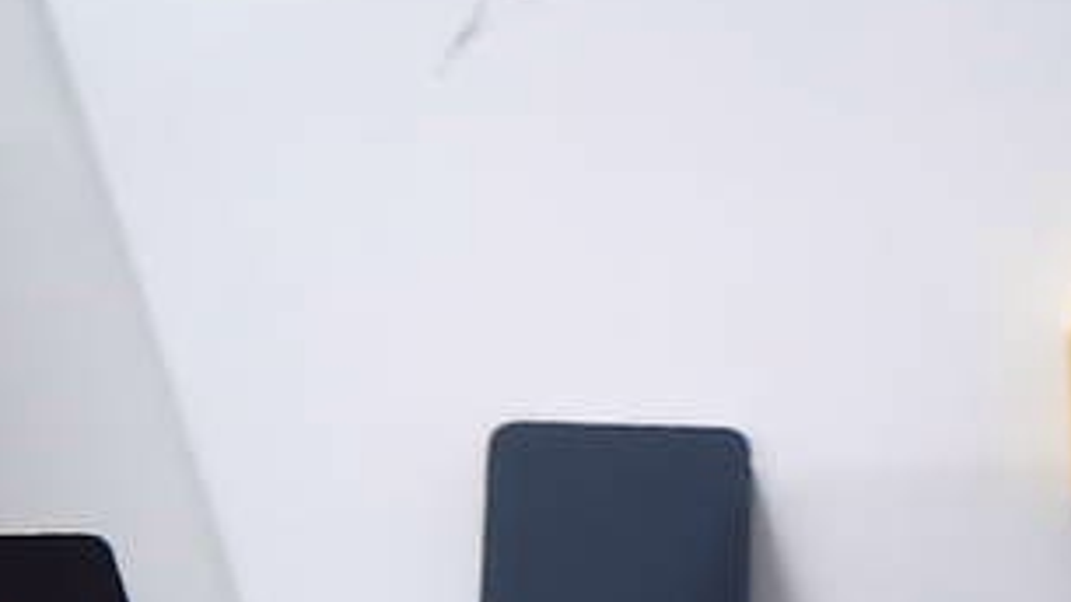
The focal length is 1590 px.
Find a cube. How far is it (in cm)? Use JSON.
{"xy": [610, 523], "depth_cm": 19.1}
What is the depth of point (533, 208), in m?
0.212
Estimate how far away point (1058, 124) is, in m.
0.205
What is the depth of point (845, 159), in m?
0.208
